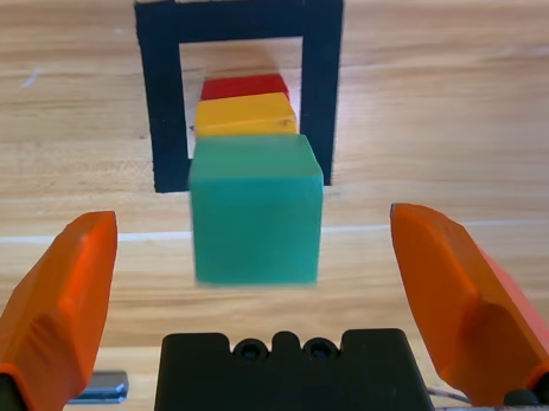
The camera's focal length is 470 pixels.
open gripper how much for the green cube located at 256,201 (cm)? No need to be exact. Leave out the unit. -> 4
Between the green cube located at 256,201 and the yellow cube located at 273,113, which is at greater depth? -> yellow cube
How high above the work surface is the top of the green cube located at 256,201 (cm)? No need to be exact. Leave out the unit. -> 12
